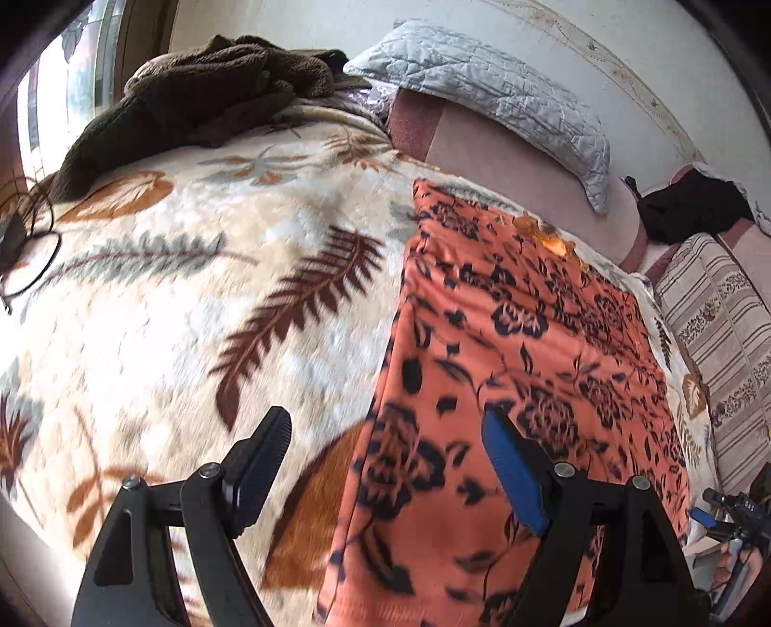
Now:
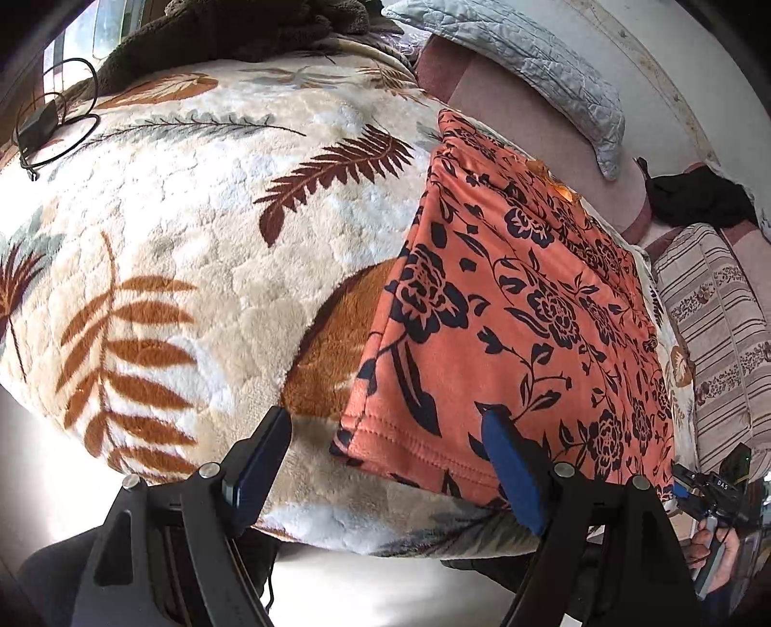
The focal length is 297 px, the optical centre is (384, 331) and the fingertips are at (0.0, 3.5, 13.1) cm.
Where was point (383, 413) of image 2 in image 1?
[352, 598]
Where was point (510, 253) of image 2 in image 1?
[498, 366]
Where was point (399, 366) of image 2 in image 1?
[368, 551]
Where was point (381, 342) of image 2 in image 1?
[348, 532]
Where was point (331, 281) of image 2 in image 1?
[295, 466]
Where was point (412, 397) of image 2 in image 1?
[383, 574]
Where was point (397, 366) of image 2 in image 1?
[366, 551]
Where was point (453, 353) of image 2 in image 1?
[428, 518]
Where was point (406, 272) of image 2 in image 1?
[373, 445]
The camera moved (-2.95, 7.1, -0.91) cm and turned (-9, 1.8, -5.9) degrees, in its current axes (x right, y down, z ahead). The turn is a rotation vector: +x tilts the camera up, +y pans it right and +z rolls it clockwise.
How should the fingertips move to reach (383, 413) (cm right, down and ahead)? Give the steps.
Same point in image 1: (352, 598)
Lens distortion: too large to triangulate
Estimated depth ≈ 12.6 cm
Right of the camera = (x − centre x) × depth / focal length = (383 − 384) × 12.6 / 297 = 0.0 cm
Down from the camera = (y − centre y) × depth / focal length = (413 − 331) × 12.6 / 297 = 3.5 cm
Offset = (right, down, depth) − fingertips = (0.0, 3.5, 12.6) − (0.0, 3.5, 13.1) = (0.0, 0.0, -0.5) cm
Would the fingertips close on that exact spot? yes
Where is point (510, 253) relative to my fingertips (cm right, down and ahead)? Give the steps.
Same point in image 1: (498, 366)
Lens distortion: too large to triangulate
Estimated depth ≈ 24.0 cm
Right of the camera ≈ 11.2 cm
Down from the camera ≈ -6.9 cm
Offset = (right, down, depth) − fingertips = (11.2, -6.9, 24.0) − (0.0, 3.5, 13.1) = (11.2, -10.4, 10.9) cm
Would the fingertips close on that exact spot? no
